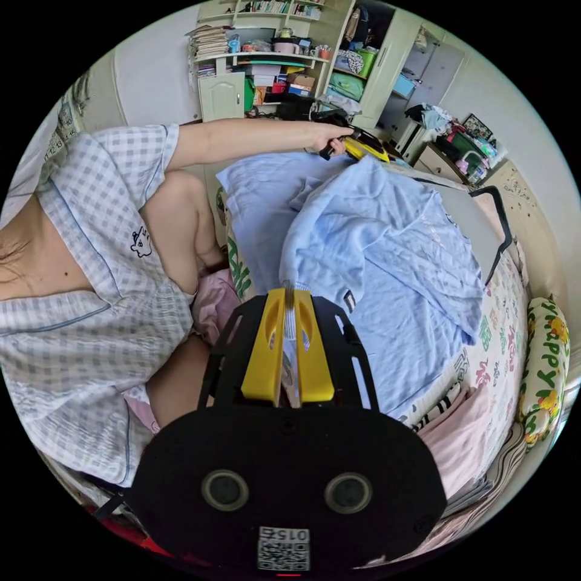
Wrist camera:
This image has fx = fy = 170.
Question: Could you estimate how far point (415,276) is from the camera (m)?
Answer: About 0.283 m.

Question: Depth-wise, how much farther is point (442,301) than point (217,350) (m)?
Answer: About 0.201 m.

Question: distance point (395,426) and point (216,300)
Answer in m.
Answer: About 0.574 m.

Question: Camera-to-point (382,363) range (m)?
Answer: About 0.243 m.

Question: Can you estimate how far point (442,301) is from point (217,350) (m)?
Answer: About 0.411 m.

Question: What's the range from the camera to point (256,332) (m)?
Answer: About 0.083 m.

Question: Work out how far point (216,300) is from the camera's viewpoint. Answer in m.
Answer: About 0.538 m.

Question: How distant is point (256,332) from point (382,363) (m)?
Answer: About 0.253 m.

